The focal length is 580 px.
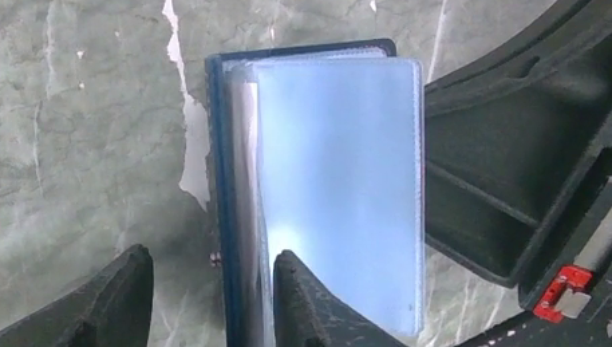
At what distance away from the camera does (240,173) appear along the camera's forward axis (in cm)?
19.2

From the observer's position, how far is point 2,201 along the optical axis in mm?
161

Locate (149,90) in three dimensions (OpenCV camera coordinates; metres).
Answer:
(-0.051, -0.027, 0.183)

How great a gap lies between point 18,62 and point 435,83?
0.130 meters

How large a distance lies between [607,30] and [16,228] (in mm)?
168

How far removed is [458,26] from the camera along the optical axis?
10.16 inches

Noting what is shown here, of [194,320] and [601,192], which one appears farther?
[194,320]

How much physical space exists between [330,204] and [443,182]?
0.037 meters

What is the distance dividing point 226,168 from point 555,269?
0.339ft

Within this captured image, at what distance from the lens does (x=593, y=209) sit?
0.160 m

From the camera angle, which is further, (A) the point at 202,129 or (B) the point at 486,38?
(B) the point at 486,38

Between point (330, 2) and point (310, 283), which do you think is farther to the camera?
point (330, 2)

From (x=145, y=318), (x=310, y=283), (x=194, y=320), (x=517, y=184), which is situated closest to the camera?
(x=310, y=283)

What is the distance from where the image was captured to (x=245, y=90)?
189 millimetres

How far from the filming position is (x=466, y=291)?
287mm

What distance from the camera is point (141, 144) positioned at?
0.184 metres

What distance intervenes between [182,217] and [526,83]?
4.46 inches

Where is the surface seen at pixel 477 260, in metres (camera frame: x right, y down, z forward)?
(0.053, 0.028, 0.190)

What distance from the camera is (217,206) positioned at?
0.199 metres

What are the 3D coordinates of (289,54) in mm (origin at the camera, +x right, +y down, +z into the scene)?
(-6, -42, 207)

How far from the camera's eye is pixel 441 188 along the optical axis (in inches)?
7.64

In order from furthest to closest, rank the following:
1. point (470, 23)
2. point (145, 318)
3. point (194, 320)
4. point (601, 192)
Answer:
point (470, 23) → point (194, 320) → point (601, 192) → point (145, 318)
